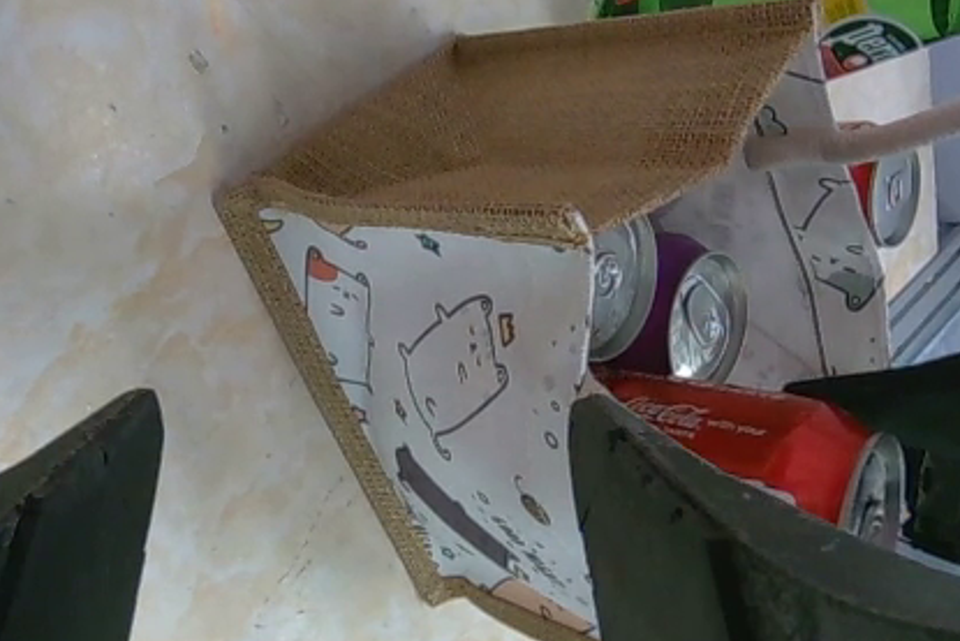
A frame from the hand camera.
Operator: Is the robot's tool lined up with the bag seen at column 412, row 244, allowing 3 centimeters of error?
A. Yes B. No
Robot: B. No
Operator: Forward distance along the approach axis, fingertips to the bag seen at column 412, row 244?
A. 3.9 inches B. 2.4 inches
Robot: A. 3.9 inches
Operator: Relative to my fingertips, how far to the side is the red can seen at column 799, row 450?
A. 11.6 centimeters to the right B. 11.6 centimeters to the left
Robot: A. 11.6 centimeters to the right
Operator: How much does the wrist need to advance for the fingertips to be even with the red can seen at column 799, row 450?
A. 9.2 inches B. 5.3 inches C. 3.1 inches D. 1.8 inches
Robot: D. 1.8 inches
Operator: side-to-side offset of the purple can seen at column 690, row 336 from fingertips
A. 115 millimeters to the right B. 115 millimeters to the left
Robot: A. 115 millimeters to the right
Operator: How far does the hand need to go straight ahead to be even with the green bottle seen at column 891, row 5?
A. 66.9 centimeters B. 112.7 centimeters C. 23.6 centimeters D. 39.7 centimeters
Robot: C. 23.6 centimeters
